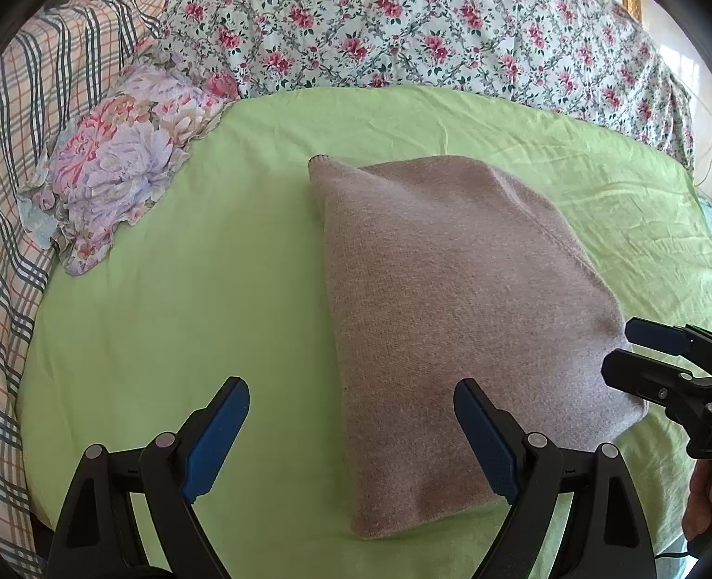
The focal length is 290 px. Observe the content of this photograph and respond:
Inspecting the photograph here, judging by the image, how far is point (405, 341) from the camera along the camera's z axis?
15.1 cm

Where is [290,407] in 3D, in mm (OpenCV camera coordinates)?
(-49, 86, 196)

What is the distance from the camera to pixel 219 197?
348 mm

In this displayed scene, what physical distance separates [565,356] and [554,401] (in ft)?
0.104

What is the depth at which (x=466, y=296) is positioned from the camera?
16.4 centimetres

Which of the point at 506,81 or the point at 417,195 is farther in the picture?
the point at 506,81

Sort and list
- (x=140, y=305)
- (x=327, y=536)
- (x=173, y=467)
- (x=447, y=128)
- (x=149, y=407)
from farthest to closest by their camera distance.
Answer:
(x=447, y=128) → (x=140, y=305) → (x=149, y=407) → (x=327, y=536) → (x=173, y=467)

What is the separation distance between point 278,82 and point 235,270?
44.1cm

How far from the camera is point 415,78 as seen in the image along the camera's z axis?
17.39 inches

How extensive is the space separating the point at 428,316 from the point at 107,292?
1.228ft

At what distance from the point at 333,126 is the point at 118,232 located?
0.378 metres

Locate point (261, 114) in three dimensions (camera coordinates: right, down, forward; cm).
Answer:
(-17.3, -32.6, 44.2)

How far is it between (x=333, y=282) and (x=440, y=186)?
157mm

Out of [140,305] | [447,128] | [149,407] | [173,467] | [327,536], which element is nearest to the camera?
[173,467]

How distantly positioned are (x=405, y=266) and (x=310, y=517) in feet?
0.576

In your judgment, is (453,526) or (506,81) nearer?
(453,526)

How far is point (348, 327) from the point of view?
16.5 centimetres

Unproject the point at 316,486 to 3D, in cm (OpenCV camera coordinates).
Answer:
(-2.6, 13.0, 15.7)

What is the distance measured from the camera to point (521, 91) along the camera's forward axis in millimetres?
417

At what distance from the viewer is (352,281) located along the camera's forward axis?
7.06 inches

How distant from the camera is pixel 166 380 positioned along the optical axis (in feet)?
0.690

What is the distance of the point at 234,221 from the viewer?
0.322 m

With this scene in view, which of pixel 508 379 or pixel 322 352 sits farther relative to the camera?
pixel 322 352
